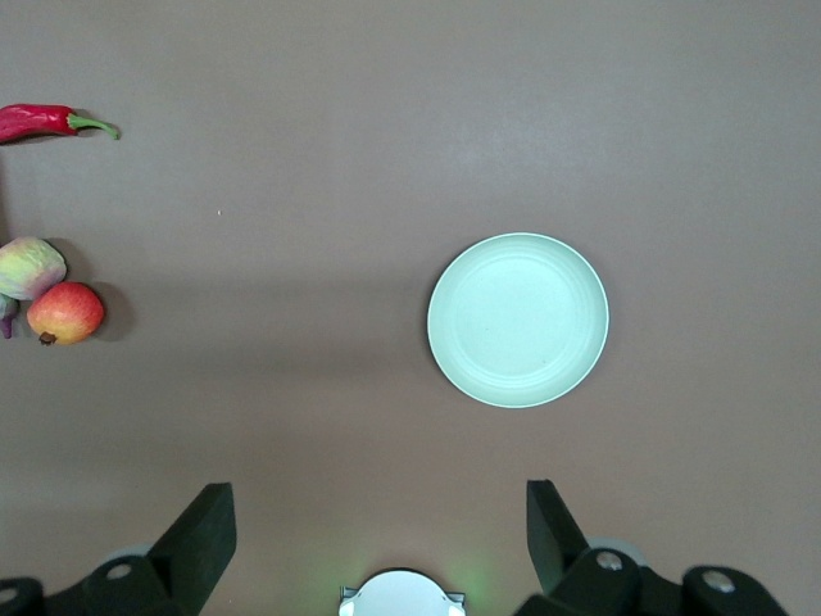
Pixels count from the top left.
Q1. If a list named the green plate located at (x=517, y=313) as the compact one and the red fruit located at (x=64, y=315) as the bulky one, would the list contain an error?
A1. yes

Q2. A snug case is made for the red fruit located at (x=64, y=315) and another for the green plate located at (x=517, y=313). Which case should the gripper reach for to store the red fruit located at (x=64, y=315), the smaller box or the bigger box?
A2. the smaller box

